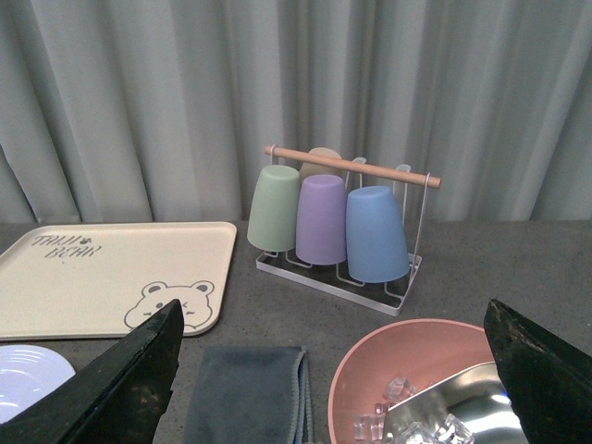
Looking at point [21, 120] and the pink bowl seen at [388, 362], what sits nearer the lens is the pink bowl seen at [388, 362].
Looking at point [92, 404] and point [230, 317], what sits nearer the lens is point [92, 404].
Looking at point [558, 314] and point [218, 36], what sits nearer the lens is point [558, 314].
